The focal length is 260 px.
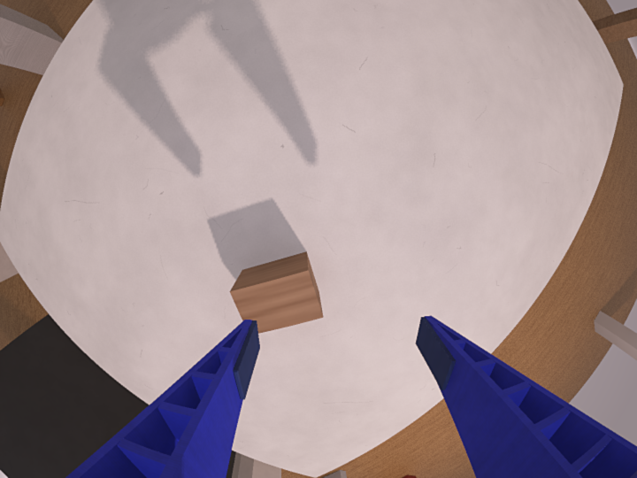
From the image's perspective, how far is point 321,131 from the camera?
0.143 meters

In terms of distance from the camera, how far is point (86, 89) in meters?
0.116

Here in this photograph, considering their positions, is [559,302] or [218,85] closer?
[218,85]

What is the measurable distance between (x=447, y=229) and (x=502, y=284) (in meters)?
0.086

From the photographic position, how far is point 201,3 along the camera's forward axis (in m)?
0.112

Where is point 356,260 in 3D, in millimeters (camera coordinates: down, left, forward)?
(14, -24, 164)

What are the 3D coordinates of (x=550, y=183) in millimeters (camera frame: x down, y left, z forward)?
(-51, -213, 162)

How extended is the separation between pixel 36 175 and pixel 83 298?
0.414ft

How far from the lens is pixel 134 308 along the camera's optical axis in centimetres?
16.2

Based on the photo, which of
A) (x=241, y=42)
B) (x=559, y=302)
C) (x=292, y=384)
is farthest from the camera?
(x=559, y=302)

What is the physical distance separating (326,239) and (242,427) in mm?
209

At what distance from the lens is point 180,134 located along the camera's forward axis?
136 mm

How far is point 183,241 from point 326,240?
0.095m

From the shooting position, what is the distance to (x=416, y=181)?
0.154 m

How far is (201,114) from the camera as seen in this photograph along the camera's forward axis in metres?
0.134

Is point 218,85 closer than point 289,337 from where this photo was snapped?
Yes

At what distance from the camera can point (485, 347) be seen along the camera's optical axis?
197 millimetres
